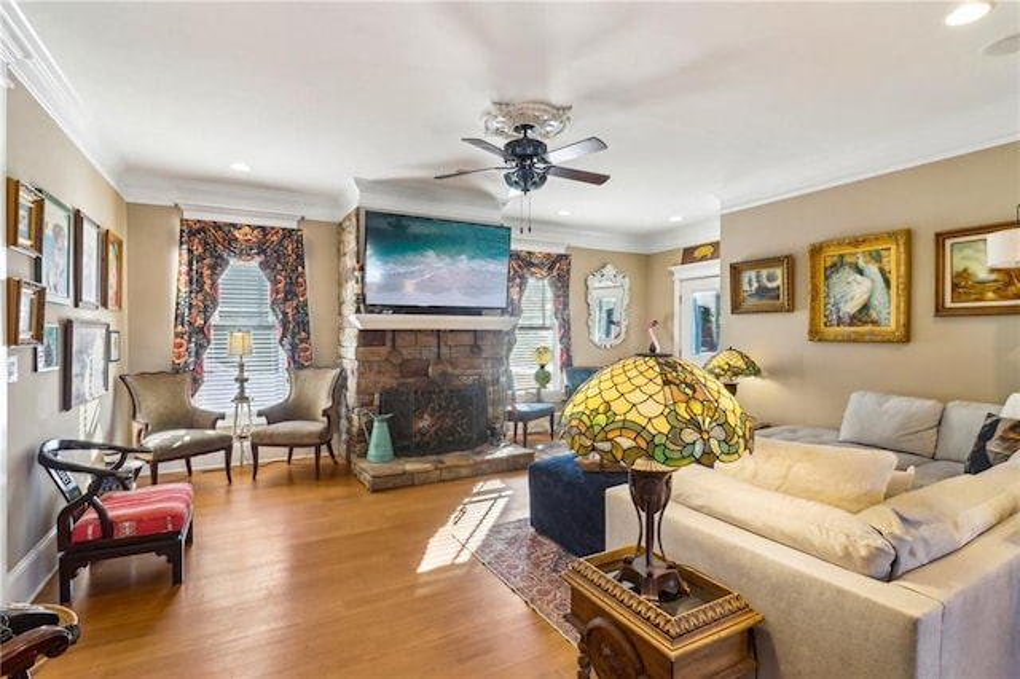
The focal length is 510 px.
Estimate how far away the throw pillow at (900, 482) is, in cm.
173.6
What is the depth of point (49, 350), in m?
2.852
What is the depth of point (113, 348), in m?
4.301
